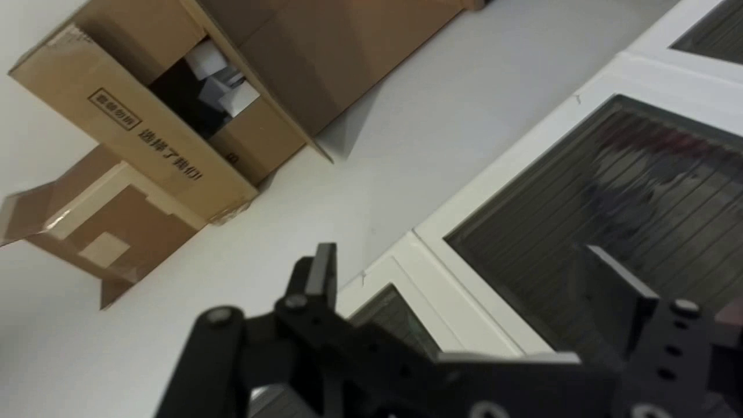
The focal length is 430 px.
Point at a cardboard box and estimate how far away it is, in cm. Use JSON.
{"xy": [99, 216], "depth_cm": 97.8}
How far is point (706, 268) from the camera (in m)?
0.263
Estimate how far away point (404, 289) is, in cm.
36.5
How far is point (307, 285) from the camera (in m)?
0.125
